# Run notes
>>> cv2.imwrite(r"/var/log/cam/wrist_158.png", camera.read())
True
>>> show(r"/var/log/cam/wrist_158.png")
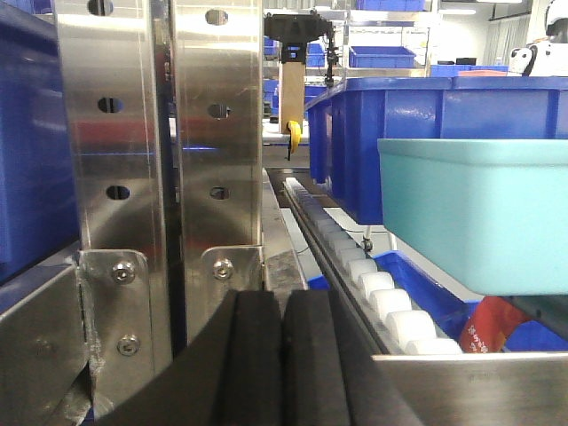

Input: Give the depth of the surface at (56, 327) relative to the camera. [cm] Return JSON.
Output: {"result_cm": 24.2}
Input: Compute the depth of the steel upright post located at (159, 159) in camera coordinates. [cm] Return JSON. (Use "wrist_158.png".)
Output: {"result_cm": 24.4}
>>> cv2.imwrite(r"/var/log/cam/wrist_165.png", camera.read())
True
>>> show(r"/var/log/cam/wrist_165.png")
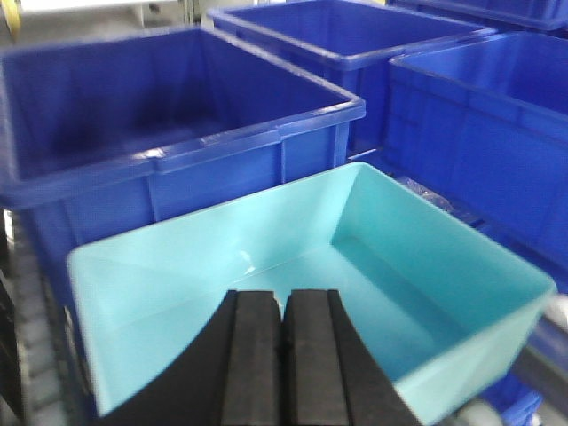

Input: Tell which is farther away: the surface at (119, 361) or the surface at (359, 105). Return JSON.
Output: {"result": "surface at (359, 105)"}
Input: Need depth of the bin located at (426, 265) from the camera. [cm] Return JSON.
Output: {"result_cm": 46.2}
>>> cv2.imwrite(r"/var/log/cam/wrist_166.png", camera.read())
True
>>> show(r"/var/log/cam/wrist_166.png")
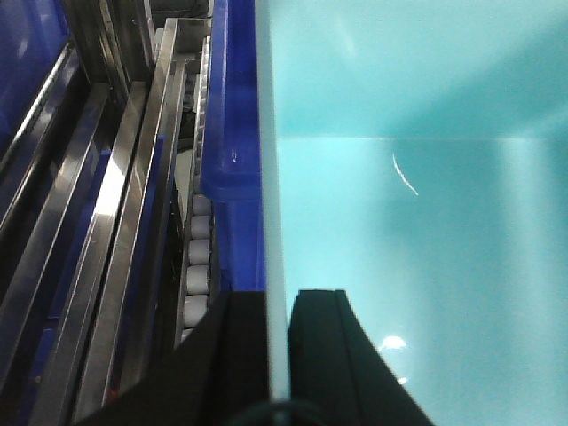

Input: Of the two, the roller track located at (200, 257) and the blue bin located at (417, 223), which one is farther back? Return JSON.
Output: {"result": "roller track"}
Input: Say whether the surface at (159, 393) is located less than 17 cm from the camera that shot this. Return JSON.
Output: {"result": true}
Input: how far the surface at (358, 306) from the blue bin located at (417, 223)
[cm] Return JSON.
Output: {"result_cm": 5.1}
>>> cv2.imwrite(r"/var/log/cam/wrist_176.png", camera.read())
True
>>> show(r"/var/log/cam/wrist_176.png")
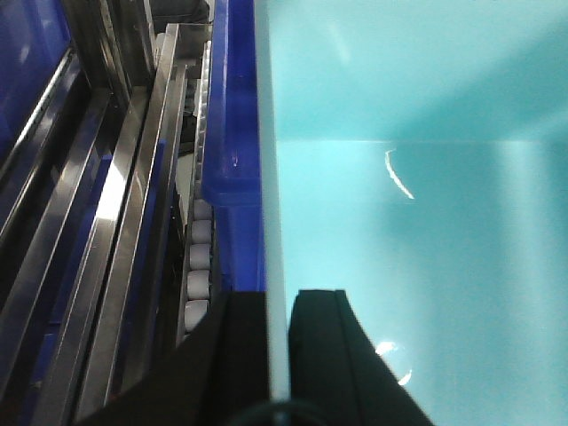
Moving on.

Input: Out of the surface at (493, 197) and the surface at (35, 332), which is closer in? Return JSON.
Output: {"result": "surface at (493, 197)"}
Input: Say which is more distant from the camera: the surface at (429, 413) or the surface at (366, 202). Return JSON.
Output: {"result": "surface at (366, 202)"}
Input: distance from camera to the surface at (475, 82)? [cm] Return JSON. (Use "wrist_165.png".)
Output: {"result_cm": 77.1}
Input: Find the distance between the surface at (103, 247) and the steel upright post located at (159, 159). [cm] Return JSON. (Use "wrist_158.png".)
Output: {"result_cm": 6.3}
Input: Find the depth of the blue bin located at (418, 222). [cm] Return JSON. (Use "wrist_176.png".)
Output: {"result_cm": 22.0}
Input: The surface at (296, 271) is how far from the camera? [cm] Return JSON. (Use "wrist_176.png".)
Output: {"result_cm": 22.8}
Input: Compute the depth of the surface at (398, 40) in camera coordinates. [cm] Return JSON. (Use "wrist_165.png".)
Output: {"result_cm": 91.9}
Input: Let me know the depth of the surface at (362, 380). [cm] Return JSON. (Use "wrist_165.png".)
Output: {"result_cm": 8.1}
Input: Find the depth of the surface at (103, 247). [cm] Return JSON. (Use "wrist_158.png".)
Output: {"result_cm": 25.7}
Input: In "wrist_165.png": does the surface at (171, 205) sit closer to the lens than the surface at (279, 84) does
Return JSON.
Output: {"result": true}
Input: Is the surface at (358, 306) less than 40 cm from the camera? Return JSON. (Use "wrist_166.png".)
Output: {"result": true}
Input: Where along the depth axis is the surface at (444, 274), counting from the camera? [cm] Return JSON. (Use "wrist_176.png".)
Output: {"result_cm": 21.0}
